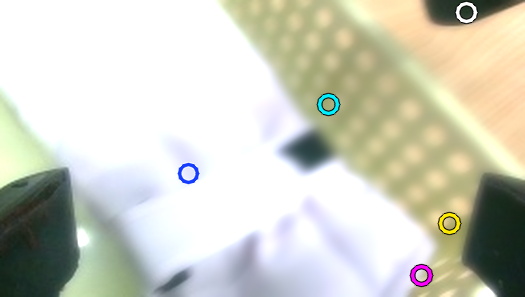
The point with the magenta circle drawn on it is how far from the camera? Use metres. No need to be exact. The depth of the point with the magenta circle drawn on it is 0.16 metres.
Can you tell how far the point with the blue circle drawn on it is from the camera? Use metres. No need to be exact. Looking through the camera, the point with the blue circle drawn on it is about 0.15 metres away.
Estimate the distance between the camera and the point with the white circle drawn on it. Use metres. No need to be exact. Along the camera's viewing axis, the point with the white circle drawn on it is 0.12 metres out.
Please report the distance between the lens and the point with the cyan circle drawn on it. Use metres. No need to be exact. The distance from the camera to the point with the cyan circle drawn on it is 0.22 metres.
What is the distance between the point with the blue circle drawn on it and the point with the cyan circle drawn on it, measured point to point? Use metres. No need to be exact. The 3D distance between the point with the blue circle drawn on it and the point with the cyan circle drawn on it comes to 0.10 metres.
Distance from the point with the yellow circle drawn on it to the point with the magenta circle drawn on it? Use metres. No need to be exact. The distance from the point with the magenta circle drawn on it to the point with the yellow circle drawn on it is 0.03 metres.
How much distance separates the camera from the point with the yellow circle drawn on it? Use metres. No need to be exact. The distance between the lens and the point with the yellow circle drawn on it is 0.18 metres.
